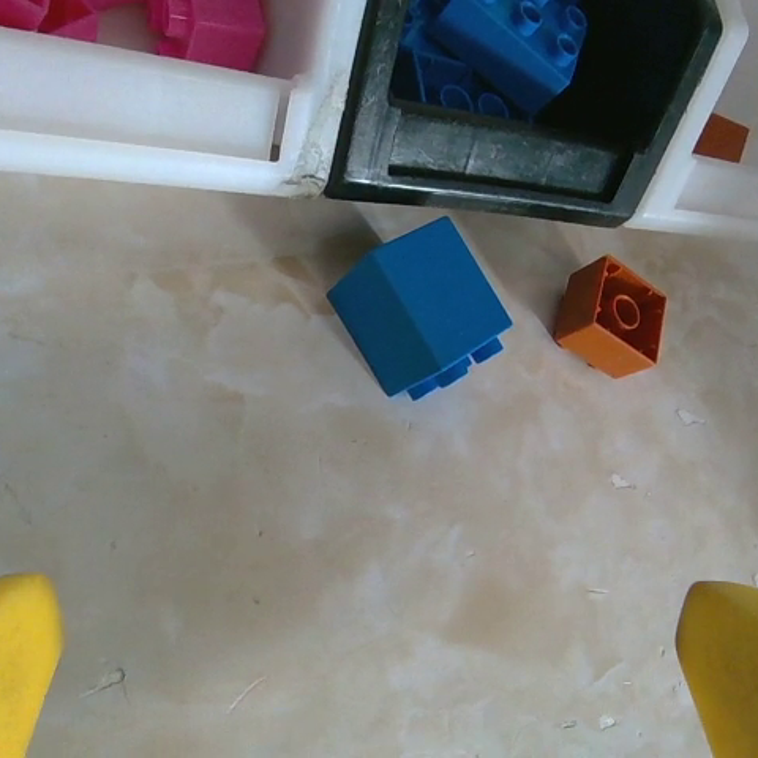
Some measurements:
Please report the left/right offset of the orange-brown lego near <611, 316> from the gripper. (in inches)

3.4 in right

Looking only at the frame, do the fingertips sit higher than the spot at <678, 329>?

No

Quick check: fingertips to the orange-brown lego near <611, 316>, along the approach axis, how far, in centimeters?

Around 14.0 cm

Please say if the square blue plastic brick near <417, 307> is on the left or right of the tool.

Right

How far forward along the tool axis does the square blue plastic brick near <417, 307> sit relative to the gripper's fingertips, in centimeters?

Around 9.3 cm

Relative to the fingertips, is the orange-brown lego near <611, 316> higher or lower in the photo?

Higher

